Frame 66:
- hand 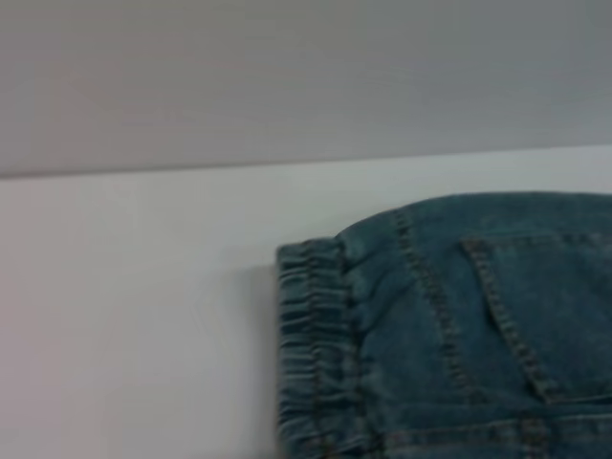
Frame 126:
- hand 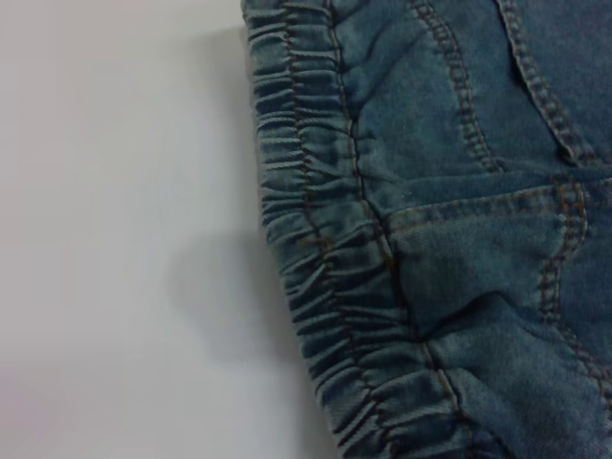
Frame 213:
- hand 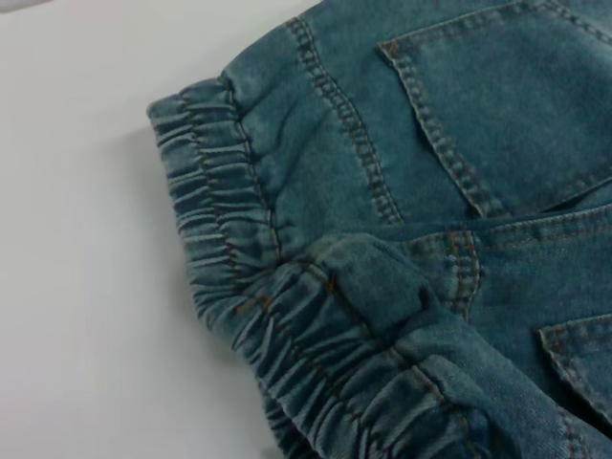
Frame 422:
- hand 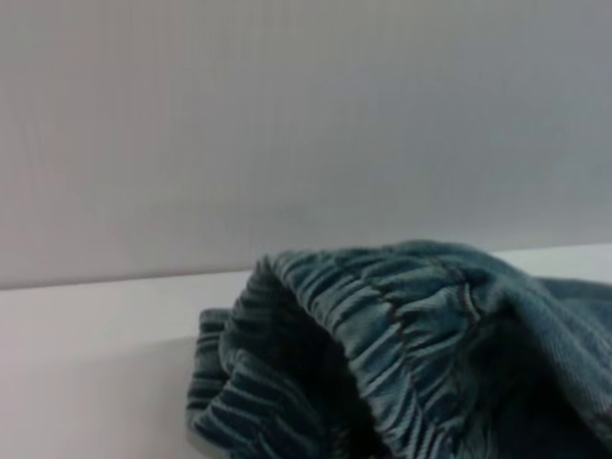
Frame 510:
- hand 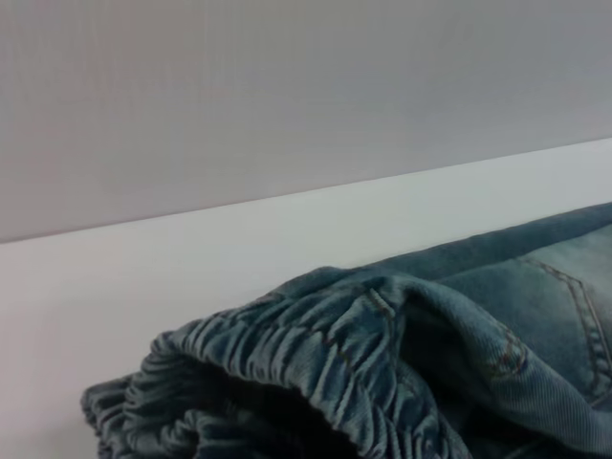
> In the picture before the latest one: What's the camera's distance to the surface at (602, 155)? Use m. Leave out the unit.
0.325
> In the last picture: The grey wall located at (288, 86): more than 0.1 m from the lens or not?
Yes
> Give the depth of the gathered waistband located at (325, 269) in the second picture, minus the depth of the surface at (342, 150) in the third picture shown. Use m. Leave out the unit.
-0.053
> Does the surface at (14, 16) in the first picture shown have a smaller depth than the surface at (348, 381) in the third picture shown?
No
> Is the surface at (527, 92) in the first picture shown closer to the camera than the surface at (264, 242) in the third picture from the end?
No
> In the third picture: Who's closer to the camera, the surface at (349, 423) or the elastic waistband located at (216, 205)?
surface at (349, 423)
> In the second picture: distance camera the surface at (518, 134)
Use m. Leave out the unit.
0.272
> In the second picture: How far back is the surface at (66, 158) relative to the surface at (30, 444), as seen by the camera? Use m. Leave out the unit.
0.050
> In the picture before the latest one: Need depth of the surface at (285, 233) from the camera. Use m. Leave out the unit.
0.314
